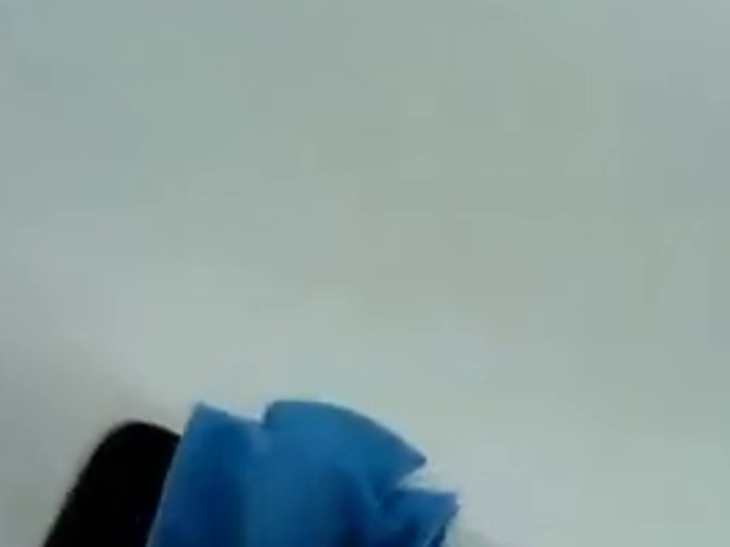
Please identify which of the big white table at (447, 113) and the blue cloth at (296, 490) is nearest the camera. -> the blue cloth
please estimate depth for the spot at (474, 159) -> 6.9 inches
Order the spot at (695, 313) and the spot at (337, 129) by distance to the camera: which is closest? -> the spot at (695, 313)
